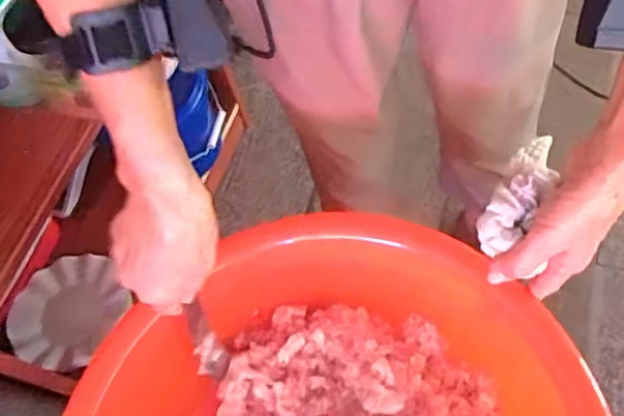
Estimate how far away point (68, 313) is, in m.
0.938
